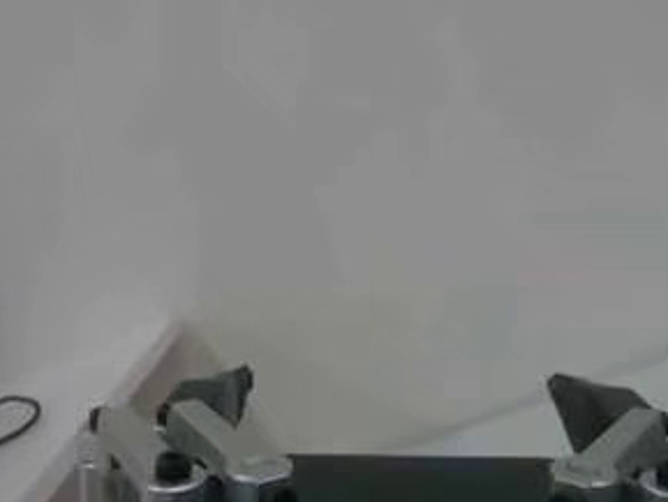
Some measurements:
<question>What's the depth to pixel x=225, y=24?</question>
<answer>26.4in.</answer>
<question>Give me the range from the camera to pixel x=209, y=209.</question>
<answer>28.4in.</answer>
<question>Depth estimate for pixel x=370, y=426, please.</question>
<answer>29.8in.</answer>
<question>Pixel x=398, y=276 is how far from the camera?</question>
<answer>28.0in.</answer>
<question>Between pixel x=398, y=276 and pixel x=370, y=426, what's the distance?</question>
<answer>6.2in.</answer>
